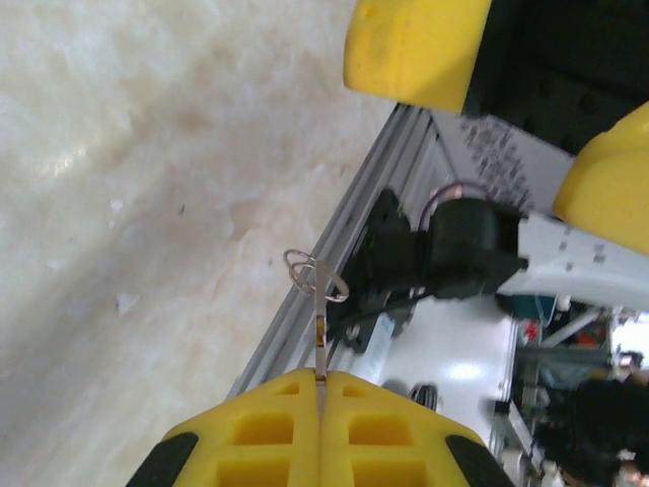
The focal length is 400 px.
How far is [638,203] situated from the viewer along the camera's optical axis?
0.220 ft

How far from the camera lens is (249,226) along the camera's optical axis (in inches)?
12.30

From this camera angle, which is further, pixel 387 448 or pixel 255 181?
pixel 255 181

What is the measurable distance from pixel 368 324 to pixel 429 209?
238 millimetres

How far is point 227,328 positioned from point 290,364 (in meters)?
0.070

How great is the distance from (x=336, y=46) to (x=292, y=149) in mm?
160

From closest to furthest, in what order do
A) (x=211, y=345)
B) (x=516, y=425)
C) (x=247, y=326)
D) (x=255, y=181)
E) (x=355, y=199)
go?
(x=211, y=345)
(x=247, y=326)
(x=255, y=181)
(x=355, y=199)
(x=516, y=425)

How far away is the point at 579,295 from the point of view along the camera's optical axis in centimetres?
33.4

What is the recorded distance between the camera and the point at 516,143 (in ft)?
1.998

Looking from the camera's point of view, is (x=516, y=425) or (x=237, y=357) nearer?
(x=237, y=357)

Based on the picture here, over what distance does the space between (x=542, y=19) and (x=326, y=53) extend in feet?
1.047

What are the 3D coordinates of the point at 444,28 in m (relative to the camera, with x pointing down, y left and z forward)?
(-0.068, -0.040, 0.123)

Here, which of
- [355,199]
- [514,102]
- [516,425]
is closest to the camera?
[514,102]

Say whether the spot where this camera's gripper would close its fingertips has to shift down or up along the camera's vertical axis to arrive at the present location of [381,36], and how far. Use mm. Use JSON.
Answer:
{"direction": "up", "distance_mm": 94}

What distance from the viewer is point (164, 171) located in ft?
0.853

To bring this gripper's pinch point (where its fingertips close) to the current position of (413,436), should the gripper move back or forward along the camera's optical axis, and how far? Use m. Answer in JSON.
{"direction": "back", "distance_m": 0.028}

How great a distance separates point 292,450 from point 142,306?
0.205 m

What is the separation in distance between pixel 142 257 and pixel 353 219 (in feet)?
0.763

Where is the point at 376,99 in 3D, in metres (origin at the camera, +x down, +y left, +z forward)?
(-0.184, -0.074, 0.498)

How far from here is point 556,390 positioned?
2.418 meters

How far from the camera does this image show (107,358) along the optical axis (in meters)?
0.221

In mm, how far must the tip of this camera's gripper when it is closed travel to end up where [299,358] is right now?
248

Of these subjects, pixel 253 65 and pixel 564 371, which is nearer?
pixel 253 65

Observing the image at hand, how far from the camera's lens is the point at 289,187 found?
35.3 centimetres

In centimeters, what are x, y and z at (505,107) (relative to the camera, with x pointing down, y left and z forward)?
(-5.5, -7.4, 15.5)

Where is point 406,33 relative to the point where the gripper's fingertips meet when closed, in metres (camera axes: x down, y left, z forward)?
(-0.097, -0.025, 0.023)

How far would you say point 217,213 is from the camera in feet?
0.951
